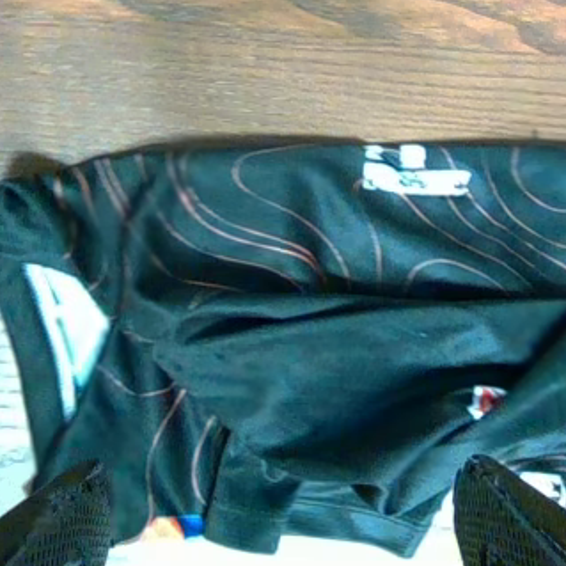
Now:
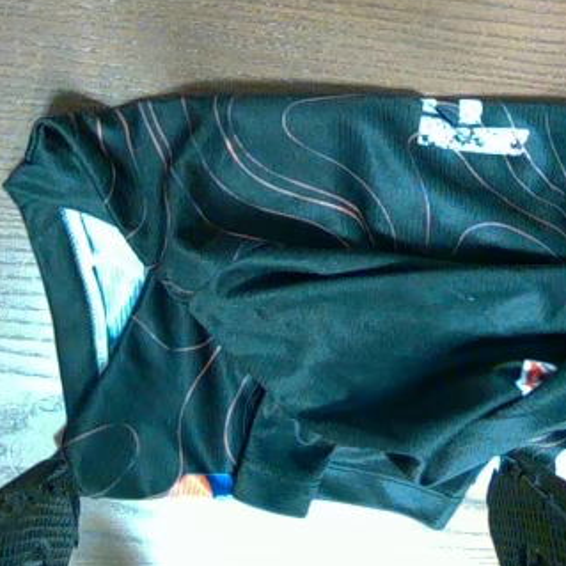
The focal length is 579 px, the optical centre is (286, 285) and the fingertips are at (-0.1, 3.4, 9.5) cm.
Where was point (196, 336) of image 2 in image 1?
[161, 381]
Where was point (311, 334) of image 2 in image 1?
[271, 375]
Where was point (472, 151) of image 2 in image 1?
[417, 193]
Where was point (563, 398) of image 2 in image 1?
[513, 421]
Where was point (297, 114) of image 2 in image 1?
[247, 166]
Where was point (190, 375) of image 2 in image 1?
[157, 419]
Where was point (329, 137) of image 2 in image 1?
[278, 186]
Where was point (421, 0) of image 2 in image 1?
[360, 55]
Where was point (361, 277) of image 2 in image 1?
[314, 319]
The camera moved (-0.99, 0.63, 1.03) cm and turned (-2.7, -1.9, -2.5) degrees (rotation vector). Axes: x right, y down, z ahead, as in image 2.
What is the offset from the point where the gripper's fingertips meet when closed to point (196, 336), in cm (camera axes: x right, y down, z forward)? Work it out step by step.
Same point in image 1: (161, 381)
Lens distortion: small
With the camera's turn undone = (161, 381) rotated by (2.7, 1.9, 2.5) degrees = (178, 348)
Parallax in x = 178 − 196 = -18 px
Pixels from centre = 178 − 286 = -108 px
Depth = (focal length × move right − pixels from centre × move ahead) / parallax = (579 × (-0.99) − (-108) × 1.03) / (-18) = (-573.21 − (-111.24)) / (-18) = -461.97 / (-18) = 25.7 cm
Right of the camera = (x − centre x) × depth / focal length = (196 − 286) × 25.7 / 579 = -4.0 cm
Down from the camera = (y − centre y) × depth / focal length = (336 − 285) × 25.7 / 579 = 2.3 cm
From the fingertips = (right, down, depth) − fingertips = (-4.0, 2.3, 25.7) − (-0.1, 3.4, 9.5) = (-3.9, -1.1, 16.2) cm
Is that point where the fingertips would close? no
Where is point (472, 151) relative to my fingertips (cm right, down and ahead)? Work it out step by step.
Same point in image 1: (417, 193)
Lens distortion: small
With the camera's turn undone = (417, 193) rotated by (2.7, 1.9, 2.5) degrees = (443, 170)
Parallax in x = 443 − 472 = -29 px
Pixels from centre = 443 − 286 = 157 px
Depth = (focal length × move right − pixels from centre × move ahead) / parallax = (579 × (-0.99) − 157 × 1.03) / (-29) = (-573.21 − 161.71) / (-29) = -734.92 / (-29) = 25.3 cm
Right of the camera = (x − centre x) × depth / focal length = (472 − 286) × 25.3 / 579 = 8.1 cm
Down from the camera = (y − centre y) × depth / focal length = (151 − 285) × 25.3 / 579 = -5.9 cm
From the fingertips = (right, down, depth) − fingertips = (8.1, -5.9, 25.3) − (-0.1, 3.4, 9.5) = (8.2, -9.3, 15.8) cm
Is that point where the fingertips would close? no
